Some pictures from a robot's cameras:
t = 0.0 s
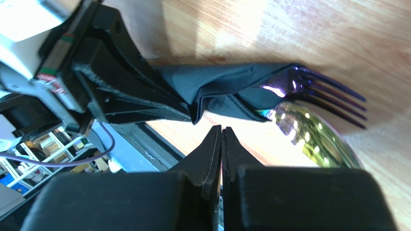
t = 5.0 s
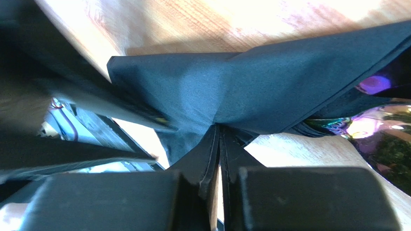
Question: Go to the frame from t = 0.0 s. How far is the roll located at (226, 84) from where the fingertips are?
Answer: 1.3 in

